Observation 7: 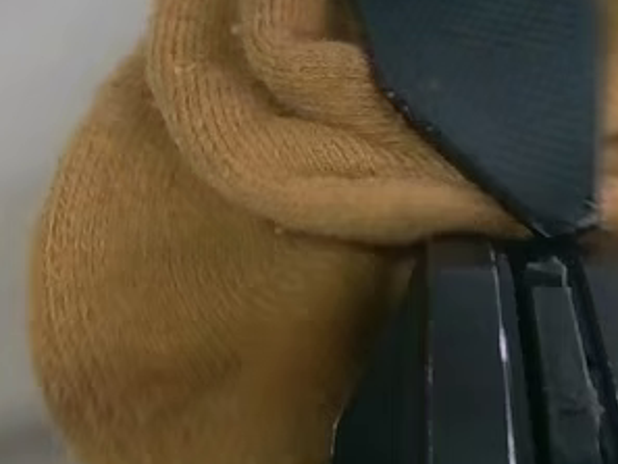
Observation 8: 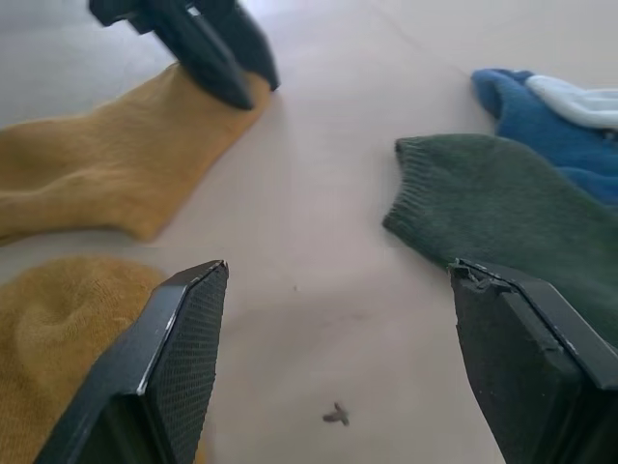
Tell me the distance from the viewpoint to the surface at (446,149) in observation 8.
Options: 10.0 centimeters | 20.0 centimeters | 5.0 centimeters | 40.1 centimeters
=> 20.0 centimeters
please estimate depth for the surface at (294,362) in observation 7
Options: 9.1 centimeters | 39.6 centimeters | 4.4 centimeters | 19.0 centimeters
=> 9.1 centimeters
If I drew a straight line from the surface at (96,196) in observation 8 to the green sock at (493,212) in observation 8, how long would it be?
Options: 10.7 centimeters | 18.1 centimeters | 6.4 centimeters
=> 18.1 centimeters
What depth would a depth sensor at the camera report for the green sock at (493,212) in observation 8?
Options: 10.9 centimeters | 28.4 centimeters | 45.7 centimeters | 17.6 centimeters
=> 17.6 centimeters
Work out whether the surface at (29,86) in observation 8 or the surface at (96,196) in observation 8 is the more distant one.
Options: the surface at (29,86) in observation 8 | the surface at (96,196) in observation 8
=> the surface at (29,86) in observation 8
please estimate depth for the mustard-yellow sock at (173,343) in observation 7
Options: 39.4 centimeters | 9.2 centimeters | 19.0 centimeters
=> 9.2 centimeters
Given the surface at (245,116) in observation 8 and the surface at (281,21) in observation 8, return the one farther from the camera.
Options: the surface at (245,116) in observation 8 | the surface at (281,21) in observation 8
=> the surface at (281,21) in observation 8
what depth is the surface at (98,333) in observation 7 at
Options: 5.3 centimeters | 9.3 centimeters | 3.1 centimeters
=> 9.3 centimeters
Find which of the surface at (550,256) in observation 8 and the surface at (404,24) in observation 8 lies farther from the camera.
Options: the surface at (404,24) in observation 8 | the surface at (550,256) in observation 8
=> the surface at (404,24) in observation 8
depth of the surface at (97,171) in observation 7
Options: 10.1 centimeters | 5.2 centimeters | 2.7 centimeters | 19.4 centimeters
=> 10.1 centimeters
